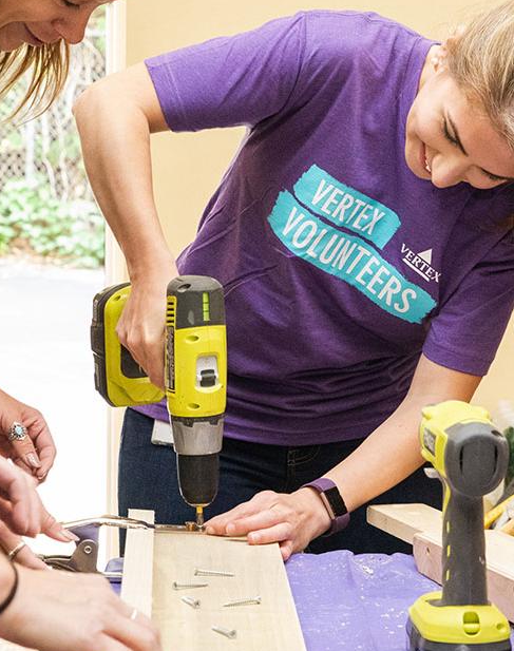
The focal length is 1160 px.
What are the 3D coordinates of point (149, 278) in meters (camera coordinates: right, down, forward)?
(-0.16, -0.07, 1.72)

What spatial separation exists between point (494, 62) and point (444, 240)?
329mm

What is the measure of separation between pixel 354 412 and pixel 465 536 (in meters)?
0.65

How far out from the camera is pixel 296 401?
1.95 meters

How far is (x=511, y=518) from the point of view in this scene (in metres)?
1.91

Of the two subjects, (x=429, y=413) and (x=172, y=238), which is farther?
(x=172, y=238)

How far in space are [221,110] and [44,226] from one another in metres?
6.99

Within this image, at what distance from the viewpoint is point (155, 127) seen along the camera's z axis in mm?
1786

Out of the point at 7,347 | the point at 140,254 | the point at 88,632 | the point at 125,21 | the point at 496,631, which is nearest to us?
the point at 88,632

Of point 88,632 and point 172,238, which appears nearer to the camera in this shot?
point 88,632

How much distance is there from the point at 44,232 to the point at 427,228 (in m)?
7.06

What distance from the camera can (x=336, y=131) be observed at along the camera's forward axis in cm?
181

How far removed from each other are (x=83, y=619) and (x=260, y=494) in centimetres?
85

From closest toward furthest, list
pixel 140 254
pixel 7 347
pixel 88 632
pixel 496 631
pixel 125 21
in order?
pixel 88 632
pixel 496 631
pixel 140 254
pixel 125 21
pixel 7 347

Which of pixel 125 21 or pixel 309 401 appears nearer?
pixel 309 401

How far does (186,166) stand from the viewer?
10.2 ft

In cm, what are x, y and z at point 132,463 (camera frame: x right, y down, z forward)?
(-22, 24, 205)

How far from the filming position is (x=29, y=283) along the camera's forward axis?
8389 mm

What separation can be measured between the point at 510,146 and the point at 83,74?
5949 mm

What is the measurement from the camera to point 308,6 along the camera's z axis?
3.09 meters

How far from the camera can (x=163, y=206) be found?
10.2ft

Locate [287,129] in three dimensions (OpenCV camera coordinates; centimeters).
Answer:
(5, -31, 184)

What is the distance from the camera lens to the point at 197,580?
155cm
